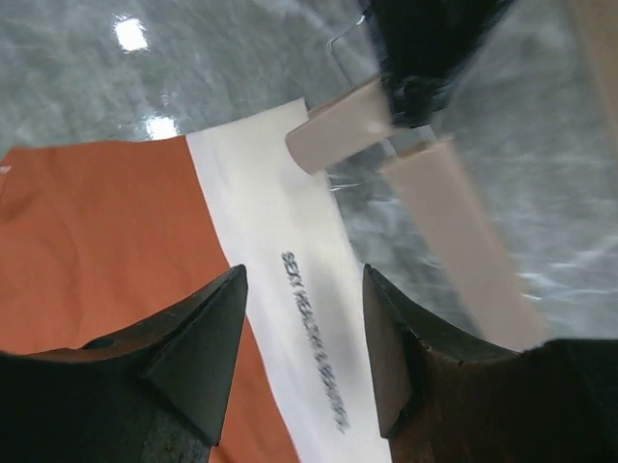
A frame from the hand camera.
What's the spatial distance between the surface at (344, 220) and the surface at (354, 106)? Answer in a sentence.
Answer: The Euclidean distance from the surface at (344, 220) to the surface at (354, 106) measures 10.6 centimeters.
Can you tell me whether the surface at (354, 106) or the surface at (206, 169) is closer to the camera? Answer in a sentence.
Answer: Of the surface at (206, 169) and the surface at (354, 106), the one nearer the lens is the surface at (354, 106).
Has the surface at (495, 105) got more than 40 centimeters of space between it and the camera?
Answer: No
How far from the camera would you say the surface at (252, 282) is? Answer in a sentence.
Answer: The range from the camera to the surface at (252, 282) is 23.7 centimeters.
